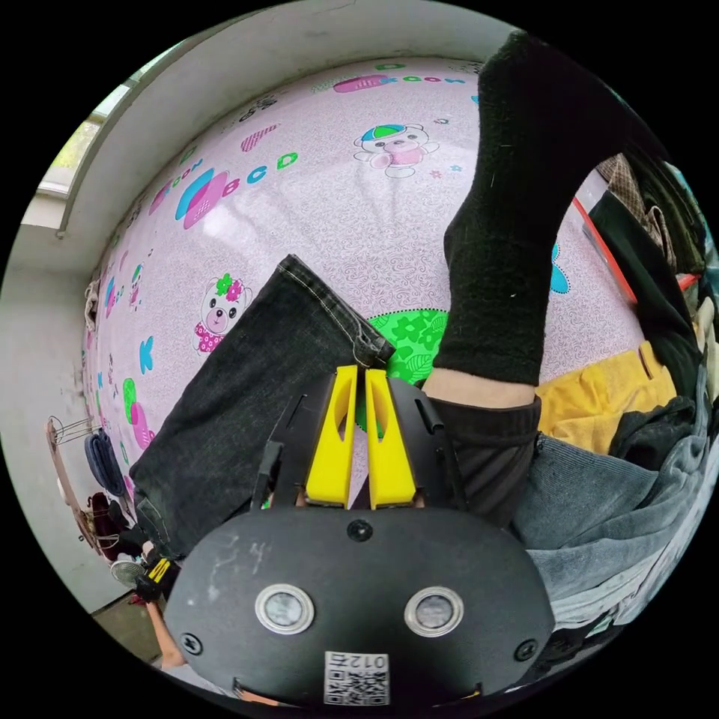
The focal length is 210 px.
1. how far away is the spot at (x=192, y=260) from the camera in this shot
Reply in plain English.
Roughly 41.0 cm.
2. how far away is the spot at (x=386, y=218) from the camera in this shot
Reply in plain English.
Roughly 31.6 cm.
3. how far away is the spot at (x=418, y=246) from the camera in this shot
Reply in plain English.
Roughly 30.7 cm.
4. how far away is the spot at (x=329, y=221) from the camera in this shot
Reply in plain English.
Roughly 33.6 cm.
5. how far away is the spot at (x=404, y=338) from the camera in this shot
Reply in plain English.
Roughly 31.3 cm.
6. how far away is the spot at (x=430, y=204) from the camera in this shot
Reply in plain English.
Roughly 30.0 cm.
